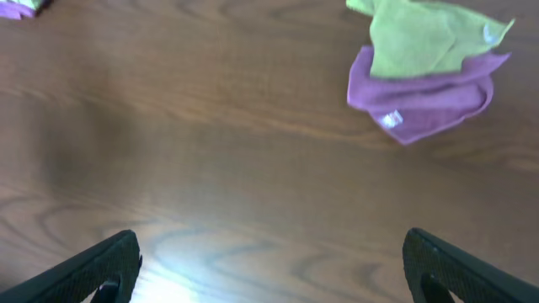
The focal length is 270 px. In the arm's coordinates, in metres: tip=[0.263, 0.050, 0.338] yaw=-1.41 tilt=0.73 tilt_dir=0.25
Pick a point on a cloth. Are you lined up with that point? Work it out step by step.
Cloth: pixel (416, 106)
Spot straight below the gripper: (286, 238)
Offset right in the picture: about 0.211 m
Offset up in the picture: about 0.201 m
Picture right, in the arm's axes = (cos(yaw), sin(yaw)) = (cos(-1.41), sin(-1.41)) = (0.160, -0.987)
Picture up, in the arm's axes = (-sin(yaw), cos(yaw)) = (0.987, 0.160)
Move = offset right * picture right + offset up * picture up = 0.211 * (0.160, -0.987) + 0.201 * (0.987, 0.160) = (0.232, -0.176) m
Target = tip + move = (0.263, 0.050) + (0.232, -0.176) = (0.495, -0.126) m
Length of the move = sqrt(0.232^2 + (-0.176)^2) = 0.291 m
Lined up (within 0.02 m)? 0.291 >= 0.02, so no
